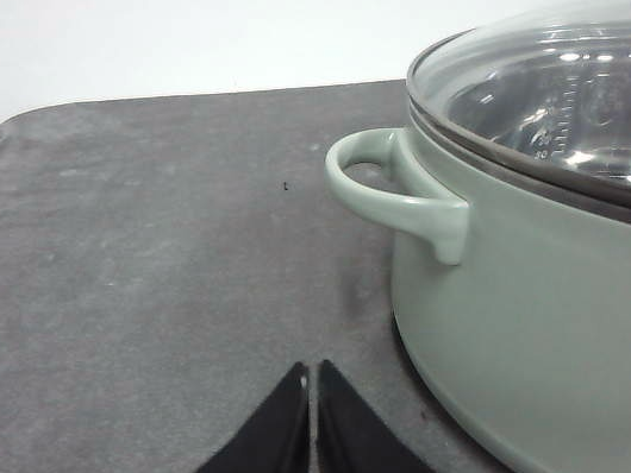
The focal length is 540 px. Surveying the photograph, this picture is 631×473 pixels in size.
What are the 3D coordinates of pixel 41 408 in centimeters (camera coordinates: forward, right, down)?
(28.1, -14.2, 8.9)

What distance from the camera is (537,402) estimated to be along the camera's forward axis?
18.2cm

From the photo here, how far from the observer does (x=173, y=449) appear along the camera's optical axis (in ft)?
0.830

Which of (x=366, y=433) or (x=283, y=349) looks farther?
(x=283, y=349)

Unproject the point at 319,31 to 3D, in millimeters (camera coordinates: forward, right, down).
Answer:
(696, 5, -262)

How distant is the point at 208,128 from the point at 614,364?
0.540 m

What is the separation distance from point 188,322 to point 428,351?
0.533 feet

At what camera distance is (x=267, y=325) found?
0.323 meters

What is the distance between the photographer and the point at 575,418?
17.2cm

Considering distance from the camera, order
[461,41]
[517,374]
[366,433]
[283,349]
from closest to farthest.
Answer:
[366,433] → [517,374] → [461,41] → [283,349]

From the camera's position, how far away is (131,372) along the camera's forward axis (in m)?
0.298

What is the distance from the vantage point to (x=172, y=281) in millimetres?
370

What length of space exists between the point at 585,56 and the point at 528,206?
0.640ft

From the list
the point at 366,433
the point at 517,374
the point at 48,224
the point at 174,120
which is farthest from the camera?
the point at 174,120

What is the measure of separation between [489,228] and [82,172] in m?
0.468

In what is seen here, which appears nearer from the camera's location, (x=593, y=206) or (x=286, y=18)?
(x=593, y=206)

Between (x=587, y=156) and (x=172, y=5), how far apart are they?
542 millimetres

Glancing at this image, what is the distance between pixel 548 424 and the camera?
0.599ft

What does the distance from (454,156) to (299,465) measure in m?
0.115

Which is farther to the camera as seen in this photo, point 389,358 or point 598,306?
point 389,358

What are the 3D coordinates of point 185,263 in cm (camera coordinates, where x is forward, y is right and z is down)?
(38.7, -9.3, 1.9)

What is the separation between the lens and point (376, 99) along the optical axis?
67.3cm

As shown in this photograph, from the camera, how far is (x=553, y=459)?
18.9 centimetres
